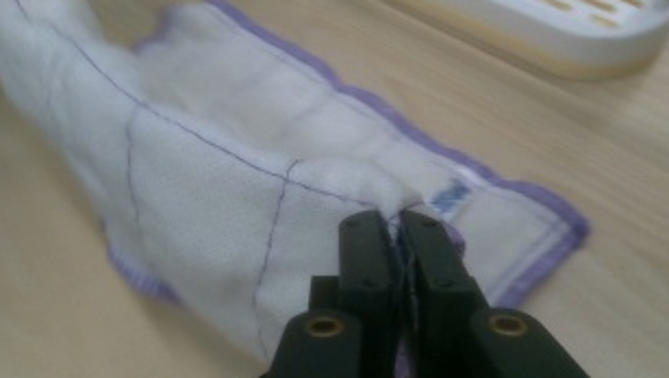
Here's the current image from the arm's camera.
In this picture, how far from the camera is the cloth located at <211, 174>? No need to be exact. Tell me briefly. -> Looks like 0.15 m.
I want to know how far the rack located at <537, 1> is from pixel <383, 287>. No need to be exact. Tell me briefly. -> Best guess: 0.21 m.
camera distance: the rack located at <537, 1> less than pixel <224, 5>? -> Yes.
